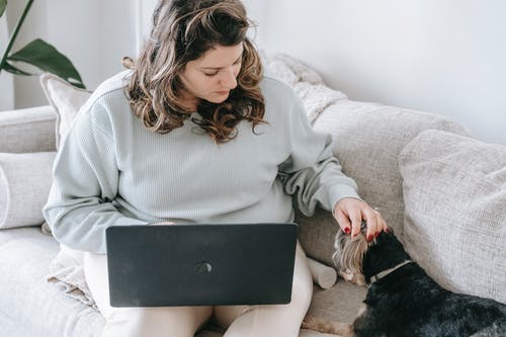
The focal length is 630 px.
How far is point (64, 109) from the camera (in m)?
2.107
